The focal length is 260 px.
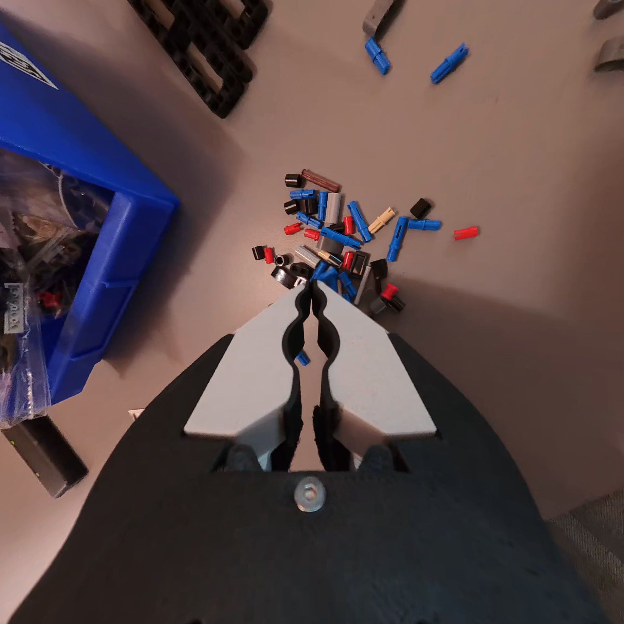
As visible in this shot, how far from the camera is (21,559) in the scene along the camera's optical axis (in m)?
0.468

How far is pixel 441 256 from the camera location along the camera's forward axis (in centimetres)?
14.2

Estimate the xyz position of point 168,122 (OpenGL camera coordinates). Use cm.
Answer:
(-9.8, 13.0, -17.9)

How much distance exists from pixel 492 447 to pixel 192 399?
0.076m

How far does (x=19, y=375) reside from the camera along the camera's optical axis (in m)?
0.163

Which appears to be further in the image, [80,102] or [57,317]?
[57,317]

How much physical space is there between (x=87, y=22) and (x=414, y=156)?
248mm

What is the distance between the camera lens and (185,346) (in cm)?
21.9

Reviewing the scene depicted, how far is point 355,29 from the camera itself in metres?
0.133

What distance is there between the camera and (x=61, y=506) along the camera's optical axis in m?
0.367

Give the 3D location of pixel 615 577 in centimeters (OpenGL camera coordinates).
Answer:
(96.3, -84.2, -83.2)

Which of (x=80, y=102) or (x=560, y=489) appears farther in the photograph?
(x=80, y=102)

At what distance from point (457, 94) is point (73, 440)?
1.565 feet

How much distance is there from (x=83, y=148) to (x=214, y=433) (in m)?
0.167

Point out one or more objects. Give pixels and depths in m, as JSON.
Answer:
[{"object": "blue pin", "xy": [321, 270], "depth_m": 0.160}]

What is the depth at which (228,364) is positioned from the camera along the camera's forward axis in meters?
0.082

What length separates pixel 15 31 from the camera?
0.207 metres

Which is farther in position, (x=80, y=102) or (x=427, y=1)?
(x=80, y=102)
